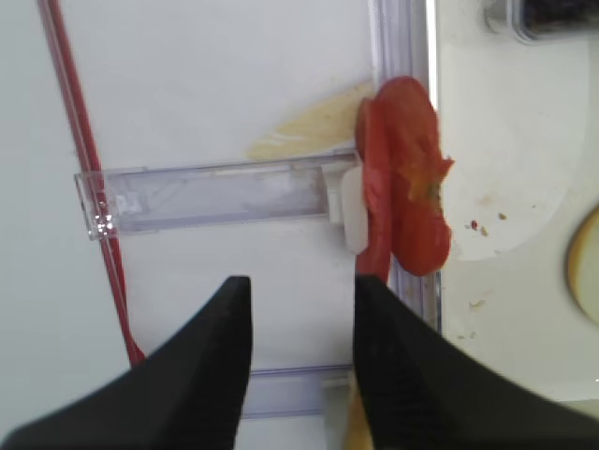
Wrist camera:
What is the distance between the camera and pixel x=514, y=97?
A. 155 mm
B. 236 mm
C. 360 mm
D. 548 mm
B
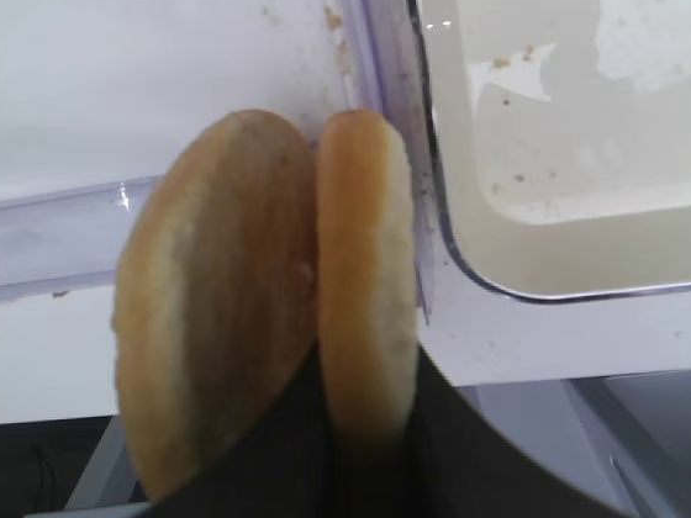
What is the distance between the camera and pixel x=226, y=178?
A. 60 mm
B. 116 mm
B
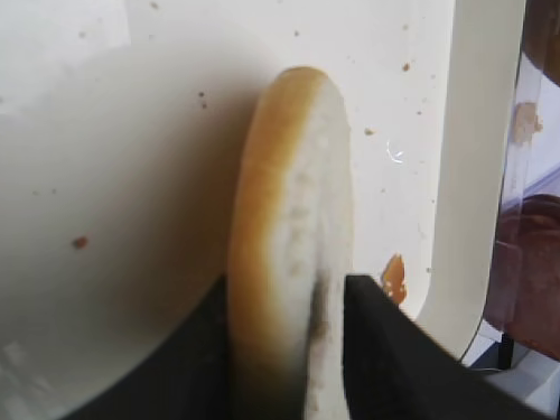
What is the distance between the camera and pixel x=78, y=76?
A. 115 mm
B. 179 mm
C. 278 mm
A
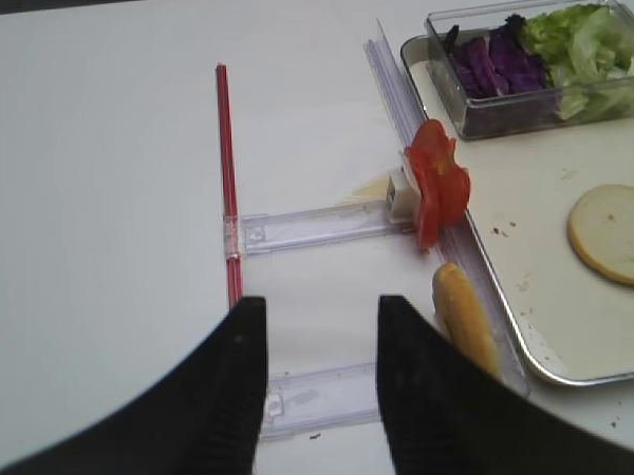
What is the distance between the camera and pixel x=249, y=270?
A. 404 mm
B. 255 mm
A
